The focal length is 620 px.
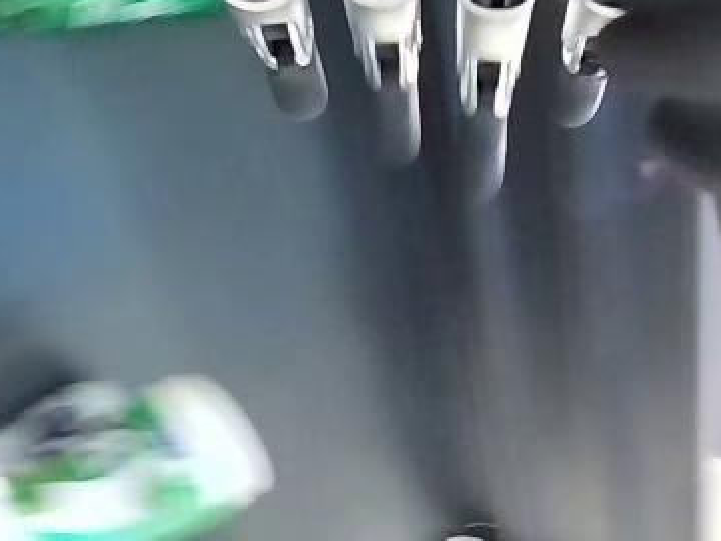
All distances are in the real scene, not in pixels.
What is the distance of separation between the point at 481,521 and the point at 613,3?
25.64 inches

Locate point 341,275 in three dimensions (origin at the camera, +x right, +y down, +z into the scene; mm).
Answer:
(-13, 4, 489)

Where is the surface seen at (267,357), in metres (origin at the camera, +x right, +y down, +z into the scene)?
(-0.063, 0.062, 0.468)

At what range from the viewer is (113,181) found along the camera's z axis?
0.40 meters

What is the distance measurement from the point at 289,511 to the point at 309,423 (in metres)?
0.07

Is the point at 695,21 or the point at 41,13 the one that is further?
the point at 41,13

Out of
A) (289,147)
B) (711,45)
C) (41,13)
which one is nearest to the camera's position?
(711,45)

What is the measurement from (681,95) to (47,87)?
0.38m

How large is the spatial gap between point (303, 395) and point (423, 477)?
166mm

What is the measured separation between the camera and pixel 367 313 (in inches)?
20.14

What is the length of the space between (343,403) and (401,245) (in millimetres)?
135

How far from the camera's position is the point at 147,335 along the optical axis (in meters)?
0.42

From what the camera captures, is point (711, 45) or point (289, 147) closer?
point (711, 45)

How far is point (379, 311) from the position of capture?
51.8 centimetres

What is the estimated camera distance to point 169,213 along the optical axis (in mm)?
414

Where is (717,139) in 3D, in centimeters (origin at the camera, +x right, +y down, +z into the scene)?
(3.4, -1.3, 5.4)

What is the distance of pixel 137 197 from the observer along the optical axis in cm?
40.3

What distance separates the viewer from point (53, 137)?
0.38 metres

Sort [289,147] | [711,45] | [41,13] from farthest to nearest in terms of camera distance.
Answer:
[289,147], [41,13], [711,45]

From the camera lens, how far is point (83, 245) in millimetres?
394

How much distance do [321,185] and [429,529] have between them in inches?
13.64

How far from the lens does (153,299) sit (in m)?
0.42
